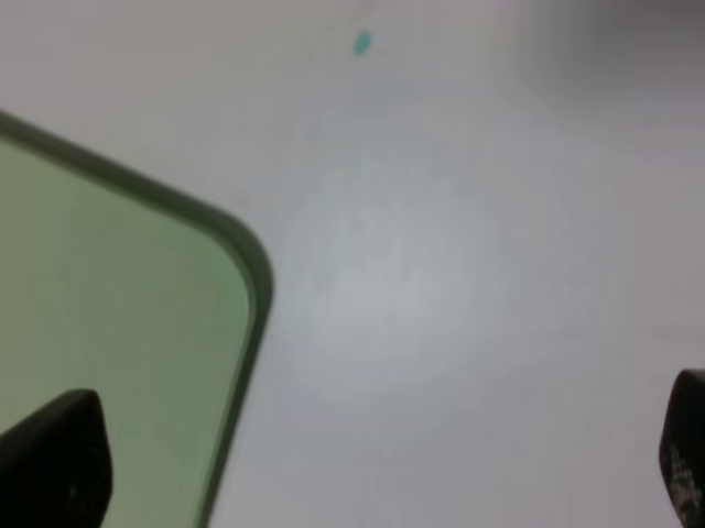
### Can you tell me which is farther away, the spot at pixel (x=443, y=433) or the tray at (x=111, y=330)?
The tray at (x=111, y=330), I'd say.

